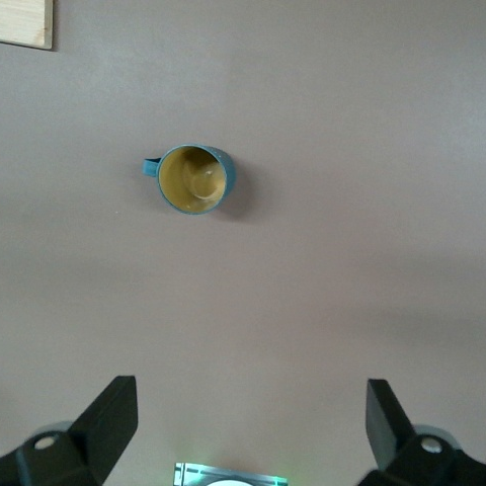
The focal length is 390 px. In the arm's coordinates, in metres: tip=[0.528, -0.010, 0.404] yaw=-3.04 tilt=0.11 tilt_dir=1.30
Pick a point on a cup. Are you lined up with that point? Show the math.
Cup: pixel (193, 174)
Where the gripper would land: (281, 224)
Error right in the image ≈ -0.121 m
Error up in the image ≈ 0.072 m
Image right, in the arm's axes = (cos(yaw), sin(yaw)) = (cos(-3.04), sin(-3.04)) = (-0.995, -0.101)
Image up, in the arm's axes = (-sin(yaw), cos(yaw)) = (0.101, -0.995)
Move = error right × image right + error up × image up = -0.121 × (-0.995, -0.101) + 0.072 × (0.101, -0.995) = (0.128, -0.059) m
Target = tip + move = (0.528, -0.010) + (0.128, -0.059) = (0.656, -0.069) m
Distance to move = √(0.128² + (-0.059)²) = 0.141 m
Lined up (within 0.02 m)? 0.141 ≥ 0.02, so no
